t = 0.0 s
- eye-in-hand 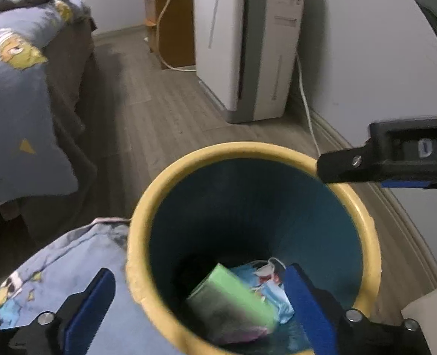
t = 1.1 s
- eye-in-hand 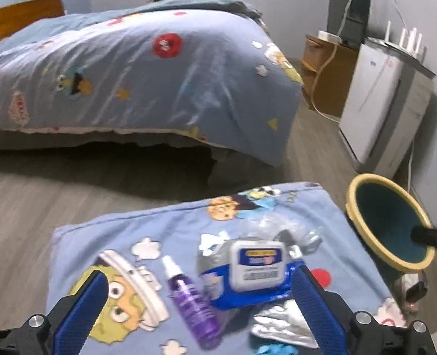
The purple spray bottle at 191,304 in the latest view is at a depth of 24.7 centimeters.
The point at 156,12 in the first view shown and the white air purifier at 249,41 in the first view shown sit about 70.3 centimeters from each other.
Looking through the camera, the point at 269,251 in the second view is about 29.0 centimeters away.
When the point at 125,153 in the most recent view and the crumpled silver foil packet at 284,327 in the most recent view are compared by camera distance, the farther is the point at 125,153 in the most recent view.
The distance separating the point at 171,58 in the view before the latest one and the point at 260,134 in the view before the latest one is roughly 75.1 centimeters.
